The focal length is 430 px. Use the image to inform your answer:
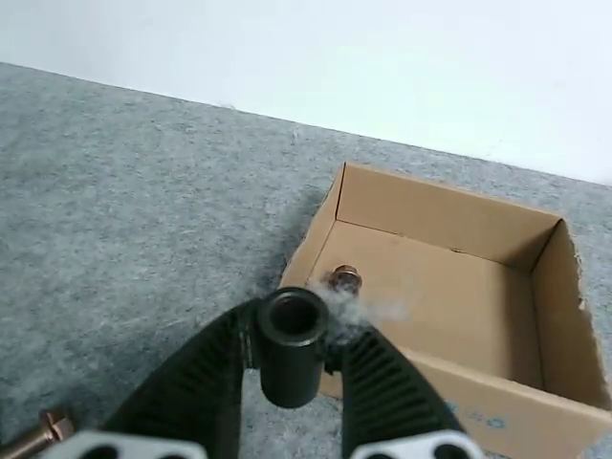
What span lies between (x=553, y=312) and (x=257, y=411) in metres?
0.183

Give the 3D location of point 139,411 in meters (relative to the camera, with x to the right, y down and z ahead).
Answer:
(-0.032, 0.032, 0.077)

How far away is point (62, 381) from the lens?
21.3 centimetres

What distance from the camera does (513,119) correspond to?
0.426 m

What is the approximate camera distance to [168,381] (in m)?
0.087

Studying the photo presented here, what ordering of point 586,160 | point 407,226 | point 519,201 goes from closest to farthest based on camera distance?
1. point 407,226
2. point 519,201
3. point 586,160

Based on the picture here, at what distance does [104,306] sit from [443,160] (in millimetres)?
340

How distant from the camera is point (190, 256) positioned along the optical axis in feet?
0.955

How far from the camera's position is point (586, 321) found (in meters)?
0.220

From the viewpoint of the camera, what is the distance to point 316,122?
47.0cm

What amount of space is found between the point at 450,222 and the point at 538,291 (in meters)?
0.074

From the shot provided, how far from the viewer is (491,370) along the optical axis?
0.805 ft

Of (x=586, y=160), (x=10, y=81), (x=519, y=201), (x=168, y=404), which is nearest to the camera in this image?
(x=168, y=404)

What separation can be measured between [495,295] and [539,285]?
0.030m

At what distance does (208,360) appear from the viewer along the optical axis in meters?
0.097

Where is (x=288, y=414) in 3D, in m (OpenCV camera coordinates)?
(-0.014, 0.090, 0.212)

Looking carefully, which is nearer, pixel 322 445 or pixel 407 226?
pixel 322 445

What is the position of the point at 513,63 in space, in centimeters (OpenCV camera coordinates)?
(18.1, -15.3, 39.7)

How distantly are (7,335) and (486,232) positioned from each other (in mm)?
302

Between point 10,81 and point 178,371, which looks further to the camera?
point 10,81

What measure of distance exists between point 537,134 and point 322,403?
354 mm

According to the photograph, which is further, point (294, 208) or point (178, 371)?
point (294, 208)

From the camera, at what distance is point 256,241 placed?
1.019 feet
